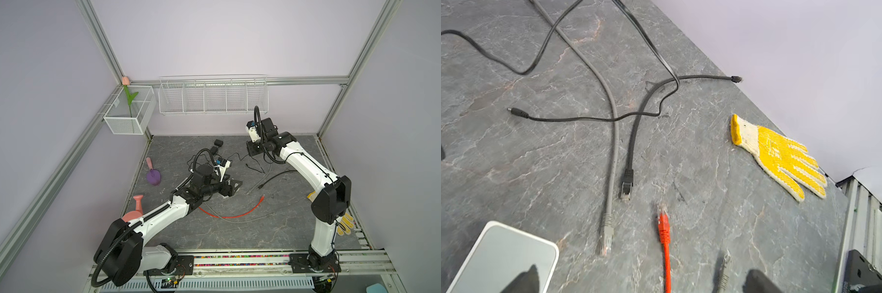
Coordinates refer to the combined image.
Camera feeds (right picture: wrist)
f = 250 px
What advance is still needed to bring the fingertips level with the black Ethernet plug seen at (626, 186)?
approximately 0.20 meters
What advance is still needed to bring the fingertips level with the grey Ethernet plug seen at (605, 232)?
approximately 0.14 meters
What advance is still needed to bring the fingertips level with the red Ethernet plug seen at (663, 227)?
approximately 0.17 meters
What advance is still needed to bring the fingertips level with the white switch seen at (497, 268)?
approximately 0.09 meters
